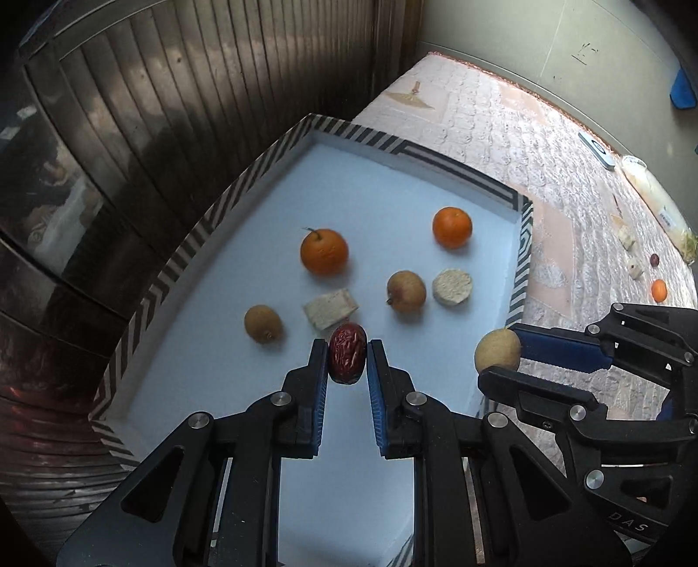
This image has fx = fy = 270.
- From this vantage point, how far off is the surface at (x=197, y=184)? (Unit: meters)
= 0.245
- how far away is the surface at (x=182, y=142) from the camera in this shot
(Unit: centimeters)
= 19.6
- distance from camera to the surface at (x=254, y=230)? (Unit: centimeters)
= 20.7
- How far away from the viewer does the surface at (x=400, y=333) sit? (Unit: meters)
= 0.176
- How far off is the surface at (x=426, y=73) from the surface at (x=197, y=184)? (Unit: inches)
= 17.0
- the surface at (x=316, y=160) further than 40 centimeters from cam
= no
